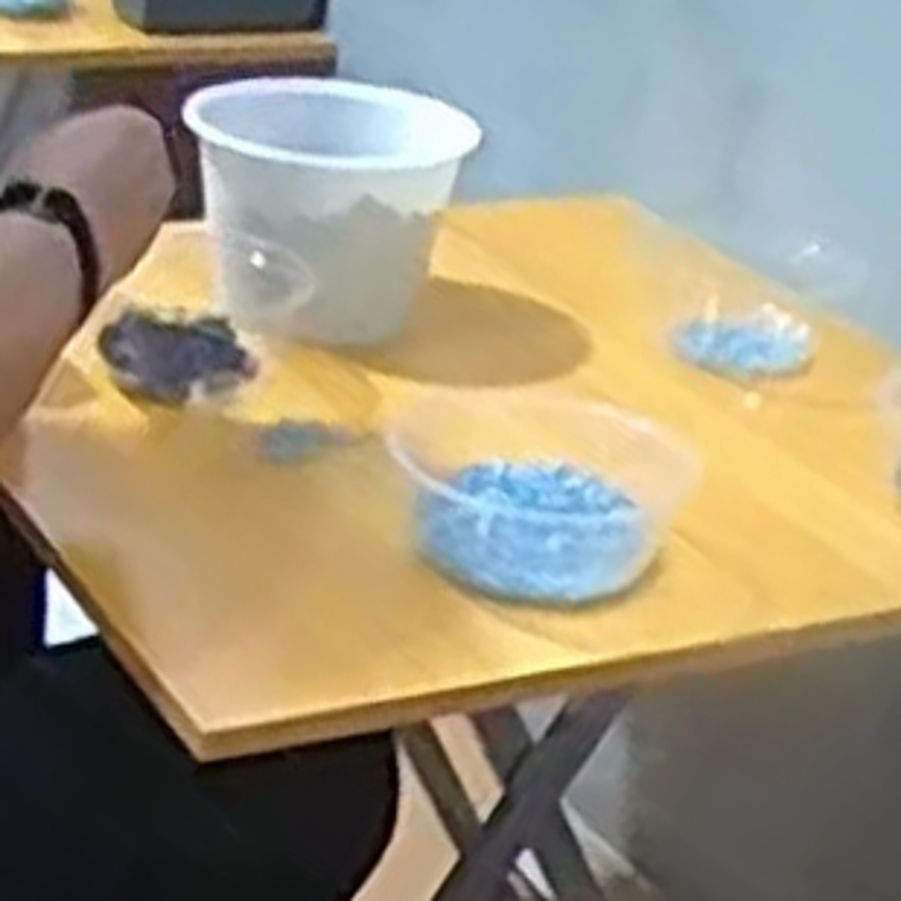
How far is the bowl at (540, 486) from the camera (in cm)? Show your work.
Edges: (396, 463), (696, 463)
True size ≈ 14.5 cm
Size in the image = 696 − 396 = 300 px
Focal length ≈ 2100 px
Depth = focal length × true size / size in the image = 2100 × 14.5 / 300 = 101.5 cm
